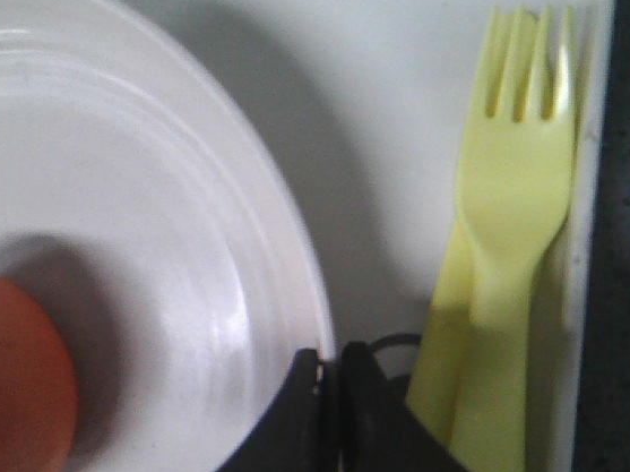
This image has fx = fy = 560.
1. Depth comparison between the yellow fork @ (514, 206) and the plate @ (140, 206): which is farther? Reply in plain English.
Comparing the yellow fork @ (514, 206) with the plate @ (140, 206), the object at greater depth is the plate.
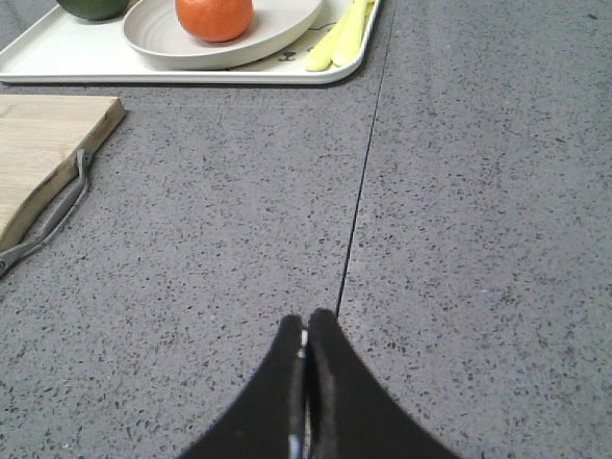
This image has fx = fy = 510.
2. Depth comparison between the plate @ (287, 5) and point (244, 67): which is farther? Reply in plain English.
Comparing the plate @ (287, 5) with point (244, 67), the object at greater depth is the plate @ (287, 5).
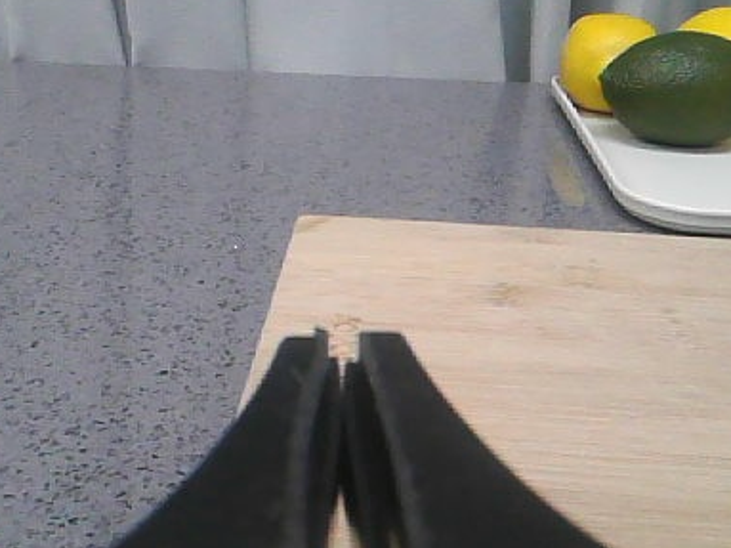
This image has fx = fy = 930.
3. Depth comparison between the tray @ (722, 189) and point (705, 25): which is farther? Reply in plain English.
Comparing the tray @ (722, 189) with point (705, 25), the object at greater depth is point (705, 25).
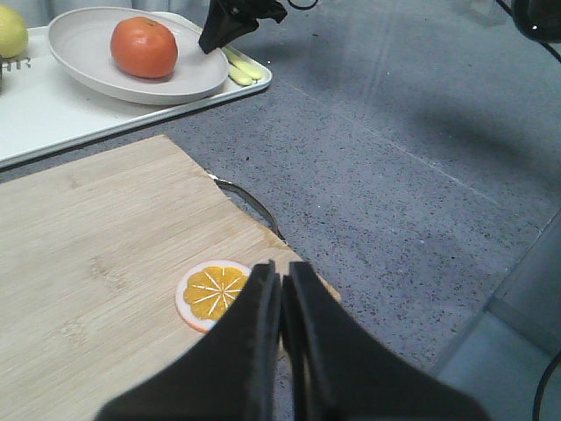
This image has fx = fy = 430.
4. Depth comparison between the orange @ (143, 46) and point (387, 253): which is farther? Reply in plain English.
Comparing the orange @ (143, 46) with point (387, 253), the object at greater depth is the orange @ (143, 46).
